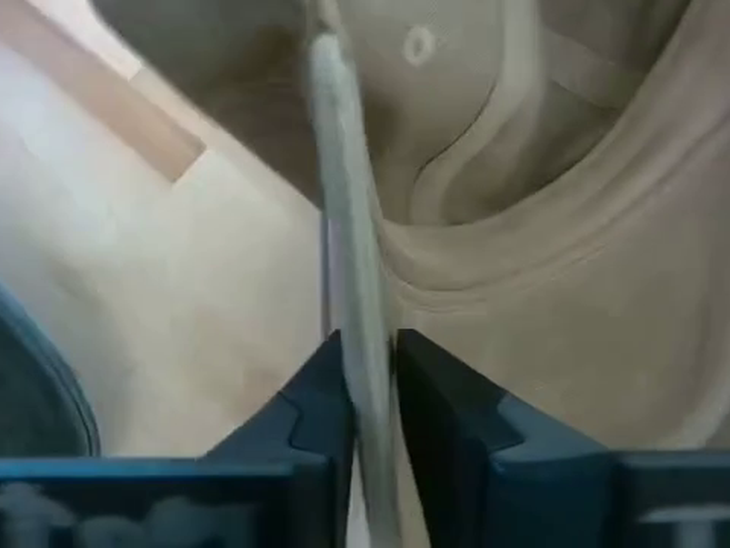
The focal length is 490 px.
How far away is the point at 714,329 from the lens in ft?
0.557

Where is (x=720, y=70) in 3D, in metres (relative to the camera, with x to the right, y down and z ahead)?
(0.099, -0.057, 0.143)

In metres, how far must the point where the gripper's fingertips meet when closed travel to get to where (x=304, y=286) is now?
0.101

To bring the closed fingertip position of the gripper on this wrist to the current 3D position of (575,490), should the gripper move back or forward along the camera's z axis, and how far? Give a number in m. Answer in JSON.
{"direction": "back", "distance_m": 0.065}

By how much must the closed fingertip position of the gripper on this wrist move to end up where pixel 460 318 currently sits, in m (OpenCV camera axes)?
(0.029, -0.003, 0.071)

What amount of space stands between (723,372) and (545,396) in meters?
0.058

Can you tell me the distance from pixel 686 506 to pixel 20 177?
259 mm

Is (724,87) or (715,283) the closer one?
(724,87)

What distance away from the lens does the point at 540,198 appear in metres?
0.169

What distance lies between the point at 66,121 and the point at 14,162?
0.098 ft

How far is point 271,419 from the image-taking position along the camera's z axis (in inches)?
2.55

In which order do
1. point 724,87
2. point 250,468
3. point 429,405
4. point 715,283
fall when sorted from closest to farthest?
point 250,468
point 429,405
point 724,87
point 715,283

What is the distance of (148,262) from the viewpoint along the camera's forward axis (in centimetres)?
20.7

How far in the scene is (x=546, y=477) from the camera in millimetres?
49

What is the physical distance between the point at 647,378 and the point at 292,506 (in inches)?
6.92

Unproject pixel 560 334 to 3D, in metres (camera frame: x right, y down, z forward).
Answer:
(0.068, 0.021, 0.177)

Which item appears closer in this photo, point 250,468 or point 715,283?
point 250,468

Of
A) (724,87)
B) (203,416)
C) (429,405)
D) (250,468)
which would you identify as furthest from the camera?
(203,416)

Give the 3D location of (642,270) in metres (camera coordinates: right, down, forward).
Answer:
(0.093, -0.001, 0.171)

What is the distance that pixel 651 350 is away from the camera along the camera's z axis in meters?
0.175

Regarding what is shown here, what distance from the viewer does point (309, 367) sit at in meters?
0.083

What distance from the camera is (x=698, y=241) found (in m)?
0.164

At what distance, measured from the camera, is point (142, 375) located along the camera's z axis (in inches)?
7.87

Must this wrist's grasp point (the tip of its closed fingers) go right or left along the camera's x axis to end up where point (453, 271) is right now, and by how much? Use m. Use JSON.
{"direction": "right", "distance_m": 0.026}

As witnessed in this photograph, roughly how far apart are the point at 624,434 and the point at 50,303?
0.762 feet

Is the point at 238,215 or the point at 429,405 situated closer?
the point at 429,405

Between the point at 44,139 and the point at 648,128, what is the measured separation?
0.241 meters
